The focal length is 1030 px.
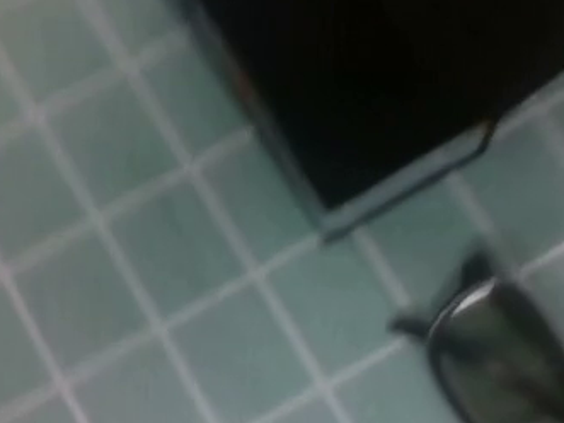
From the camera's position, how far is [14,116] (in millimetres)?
412

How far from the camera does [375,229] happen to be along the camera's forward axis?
392mm

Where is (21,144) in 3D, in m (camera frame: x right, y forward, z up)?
(-0.102, 0.409, 0.026)

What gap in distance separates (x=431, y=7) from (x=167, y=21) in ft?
0.377

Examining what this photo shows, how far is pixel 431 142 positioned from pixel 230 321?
0.334 ft

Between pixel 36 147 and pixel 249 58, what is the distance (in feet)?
0.333

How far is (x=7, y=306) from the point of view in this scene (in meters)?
0.391

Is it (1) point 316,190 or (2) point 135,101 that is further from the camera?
(2) point 135,101

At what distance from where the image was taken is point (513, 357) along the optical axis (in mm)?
373

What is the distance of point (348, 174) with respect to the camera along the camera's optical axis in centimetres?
34.6

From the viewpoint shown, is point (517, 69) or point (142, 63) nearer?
point (517, 69)

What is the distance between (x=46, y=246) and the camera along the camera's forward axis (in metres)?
0.396

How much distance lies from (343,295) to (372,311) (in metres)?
0.012

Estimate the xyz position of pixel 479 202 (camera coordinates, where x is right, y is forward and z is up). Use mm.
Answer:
(75, 394, 4)

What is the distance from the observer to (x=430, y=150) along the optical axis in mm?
348

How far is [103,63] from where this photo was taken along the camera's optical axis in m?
0.417

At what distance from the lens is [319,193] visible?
0.347 metres

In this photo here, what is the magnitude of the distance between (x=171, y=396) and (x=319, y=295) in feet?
0.218

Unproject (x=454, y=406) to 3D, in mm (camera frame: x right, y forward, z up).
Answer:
(62, 371, -71)

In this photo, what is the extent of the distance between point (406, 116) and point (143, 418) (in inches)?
5.69
